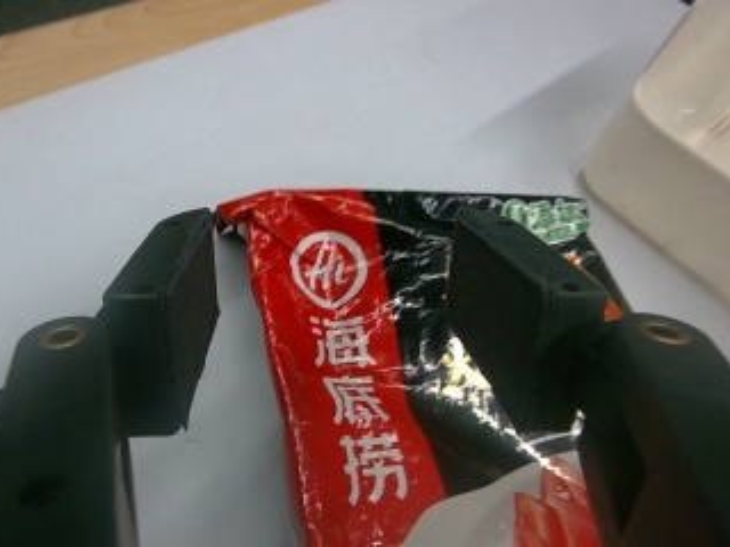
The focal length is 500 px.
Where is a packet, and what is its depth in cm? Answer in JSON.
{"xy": [402, 438], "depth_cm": 13.7}
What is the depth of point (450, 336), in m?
0.156
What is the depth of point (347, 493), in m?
0.124
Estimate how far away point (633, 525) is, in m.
0.062
